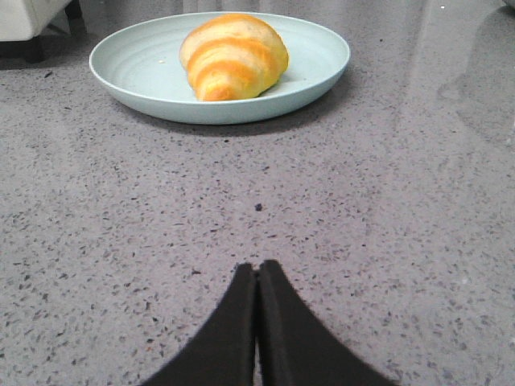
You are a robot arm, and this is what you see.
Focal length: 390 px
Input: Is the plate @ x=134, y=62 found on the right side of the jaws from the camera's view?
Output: No.
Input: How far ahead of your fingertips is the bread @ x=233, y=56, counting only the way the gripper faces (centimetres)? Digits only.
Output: 19.2
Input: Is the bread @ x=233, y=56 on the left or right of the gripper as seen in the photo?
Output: left
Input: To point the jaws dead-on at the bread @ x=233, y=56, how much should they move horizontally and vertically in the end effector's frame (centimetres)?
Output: 1.7 left, 5.8 up
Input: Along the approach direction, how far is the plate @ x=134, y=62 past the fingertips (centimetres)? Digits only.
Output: 26.5
